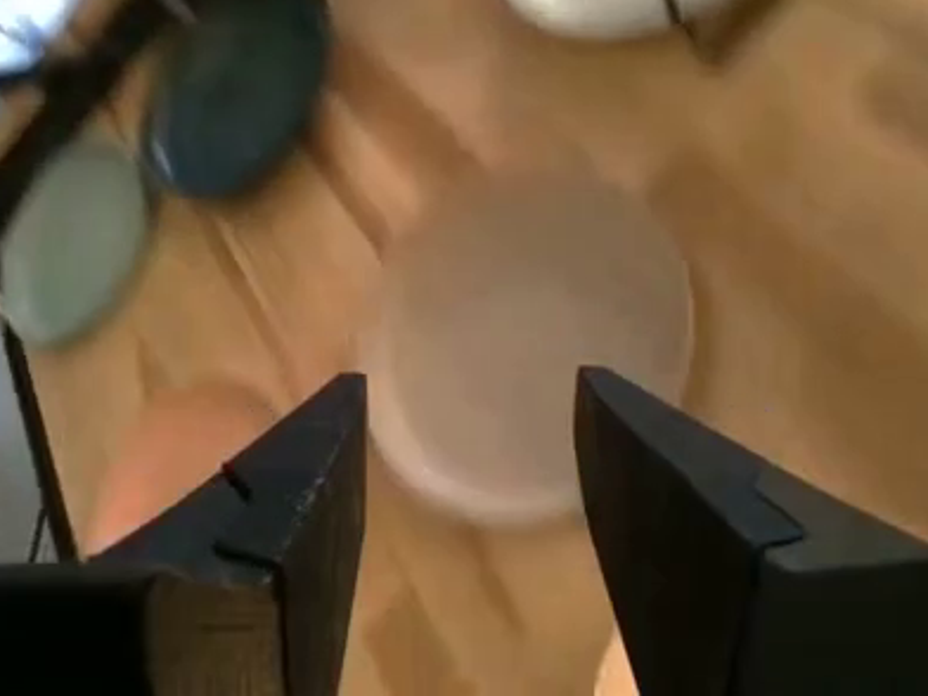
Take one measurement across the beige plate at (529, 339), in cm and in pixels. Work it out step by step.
Actual size ~ 18.9 cm
Opposite edges: (405, 484), (635, 204)
Size in the image = sqrt((635 - 405)**2 + (484 - 204)**2) = 362 px
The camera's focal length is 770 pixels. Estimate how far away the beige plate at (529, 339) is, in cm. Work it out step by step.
Depth = focal length * actual size / size in the image = 770 * 18.9 / 362 = 40.2 cm
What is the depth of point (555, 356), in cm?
39.3
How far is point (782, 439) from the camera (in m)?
0.32
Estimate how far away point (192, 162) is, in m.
0.61
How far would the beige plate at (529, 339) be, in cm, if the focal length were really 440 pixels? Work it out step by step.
Depth = focal length * actual size / size in the image = 440 * 18.9 / 362 = 23.0 cm
